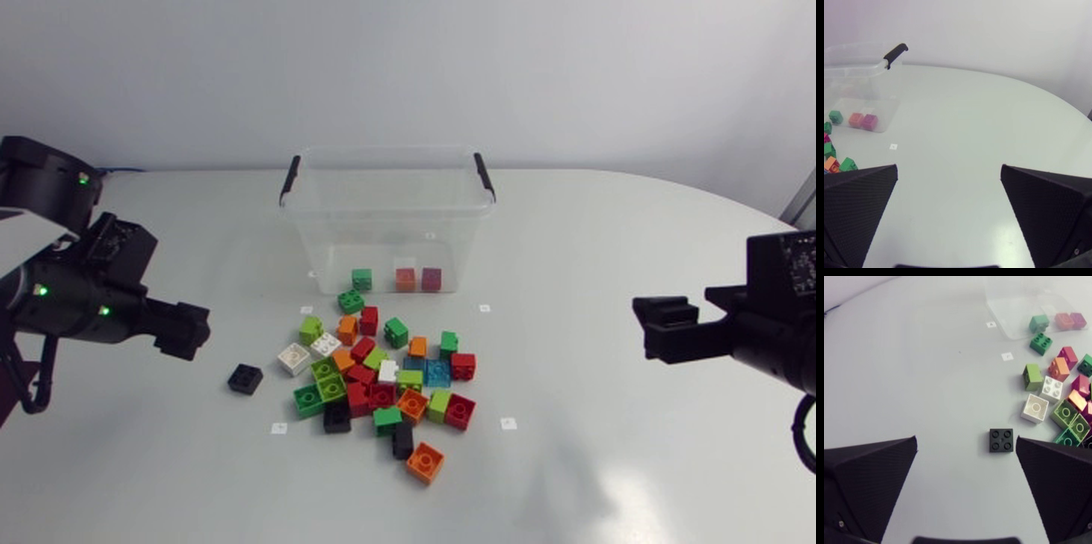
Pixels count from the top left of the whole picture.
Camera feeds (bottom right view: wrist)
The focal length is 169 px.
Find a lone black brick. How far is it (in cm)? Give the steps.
Pixel: (1000, 440)
Endpoints: (1001, 429), (1001, 452)
Span in pixels = 452 − 429 = 23 px
Actual span ≈ 3.1 cm
Depth = focal length × actual span ÷ span in pixels = 169 × 3.1 ÷ 23 = 22.8 cm
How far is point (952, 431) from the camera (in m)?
0.24
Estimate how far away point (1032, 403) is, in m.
0.24
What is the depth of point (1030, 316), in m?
0.24
